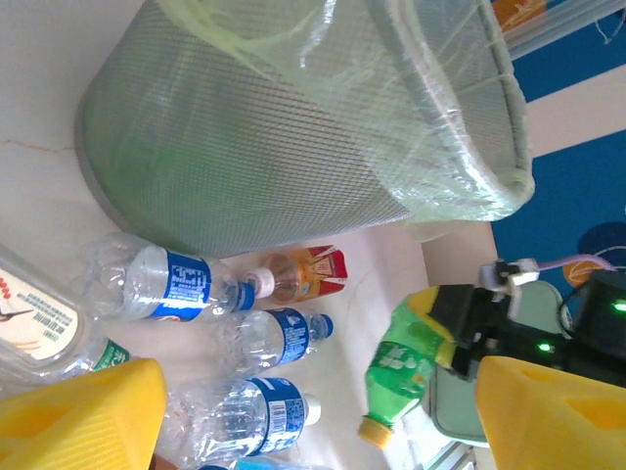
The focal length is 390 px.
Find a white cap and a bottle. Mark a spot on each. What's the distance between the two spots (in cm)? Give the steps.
White cap: pixel (314, 406), depth ≈ 38.3 cm
Bottle: pixel (135, 279), depth ≈ 26.3 cm
Offset in the image plane ≈ 18.7 cm
Depth offset = 38.3 - 26.3 = 12.0 cm
Total distance = sqrt(offset in the image plane^2 + depth offset^2) = sqrt(18.7^2 + 12.0^2) = 22.2 cm
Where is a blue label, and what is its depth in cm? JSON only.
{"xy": [284, 399], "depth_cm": 33.8}
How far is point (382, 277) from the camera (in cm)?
64.5
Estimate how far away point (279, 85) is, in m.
0.172
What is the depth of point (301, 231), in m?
0.270
